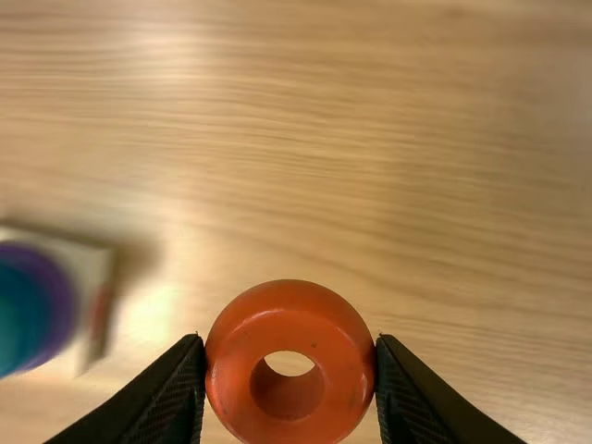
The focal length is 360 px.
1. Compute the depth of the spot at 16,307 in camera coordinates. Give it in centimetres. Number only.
17.8
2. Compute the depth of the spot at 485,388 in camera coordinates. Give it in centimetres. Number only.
23.3
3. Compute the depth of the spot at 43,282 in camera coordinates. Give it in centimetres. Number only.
19.6
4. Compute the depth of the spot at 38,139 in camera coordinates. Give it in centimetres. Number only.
23.1
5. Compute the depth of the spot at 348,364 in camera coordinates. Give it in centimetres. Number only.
8.2
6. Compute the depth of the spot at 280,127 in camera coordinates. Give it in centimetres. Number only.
22.2
